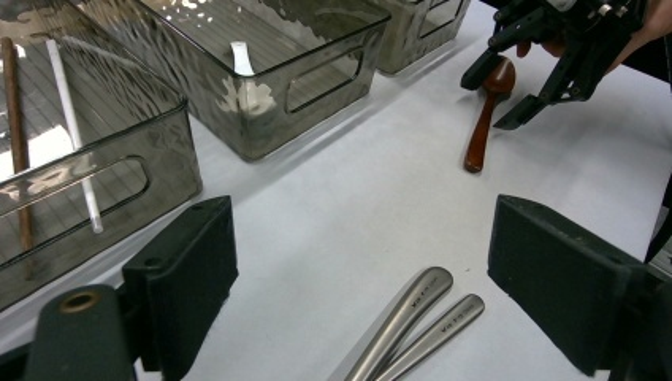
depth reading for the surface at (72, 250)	0.184 meters.
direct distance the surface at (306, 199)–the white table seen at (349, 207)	0.032 meters.
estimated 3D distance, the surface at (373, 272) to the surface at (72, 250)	0.172 meters.
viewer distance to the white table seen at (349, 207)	0.251 meters.
